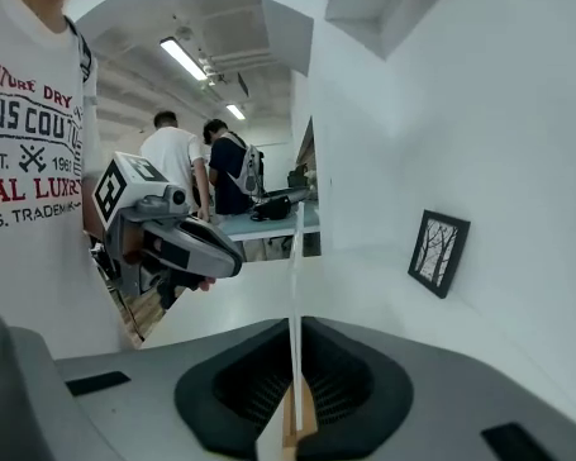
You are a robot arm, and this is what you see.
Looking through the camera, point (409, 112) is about 37 cm away.
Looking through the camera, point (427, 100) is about 29 cm away.
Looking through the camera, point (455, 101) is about 23 cm away.
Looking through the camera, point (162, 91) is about 281 cm away.
